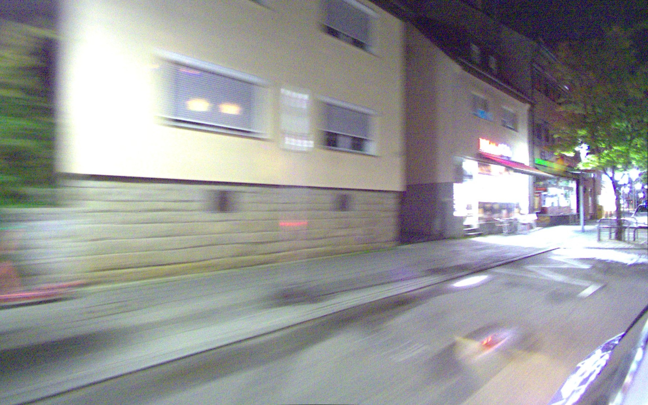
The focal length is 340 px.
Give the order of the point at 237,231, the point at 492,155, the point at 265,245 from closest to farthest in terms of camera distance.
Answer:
the point at 237,231, the point at 265,245, the point at 492,155

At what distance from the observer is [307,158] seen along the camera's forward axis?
8397 millimetres

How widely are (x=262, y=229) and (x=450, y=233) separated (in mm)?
8830

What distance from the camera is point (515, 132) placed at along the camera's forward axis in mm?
17320

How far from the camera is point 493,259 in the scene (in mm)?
8306

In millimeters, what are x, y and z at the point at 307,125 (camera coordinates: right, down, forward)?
(-292, -1764, 8424)

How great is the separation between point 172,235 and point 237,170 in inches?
71.9

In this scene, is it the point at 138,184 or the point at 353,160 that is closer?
the point at 138,184

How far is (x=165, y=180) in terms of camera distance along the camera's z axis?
6.30m

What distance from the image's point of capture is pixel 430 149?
14.2 meters

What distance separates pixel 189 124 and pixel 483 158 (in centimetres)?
1284

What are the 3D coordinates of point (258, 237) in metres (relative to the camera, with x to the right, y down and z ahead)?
(-1.37, 0.84, 7.47)

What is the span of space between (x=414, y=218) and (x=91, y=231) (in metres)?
12.2

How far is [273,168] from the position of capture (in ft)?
25.5

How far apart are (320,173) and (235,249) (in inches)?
114

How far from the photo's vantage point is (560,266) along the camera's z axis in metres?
7.64

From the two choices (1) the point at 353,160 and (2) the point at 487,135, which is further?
(2) the point at 487,135

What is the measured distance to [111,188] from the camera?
573 cm

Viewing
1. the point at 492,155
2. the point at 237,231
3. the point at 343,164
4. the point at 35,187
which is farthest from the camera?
the point at 492,155

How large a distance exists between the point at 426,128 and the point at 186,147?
10788 mm

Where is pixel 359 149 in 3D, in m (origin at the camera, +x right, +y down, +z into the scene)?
(1.20, -1.43, 10.08)

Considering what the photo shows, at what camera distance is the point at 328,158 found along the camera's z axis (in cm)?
885

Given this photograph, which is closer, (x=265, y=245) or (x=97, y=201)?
(x=97, y=201)
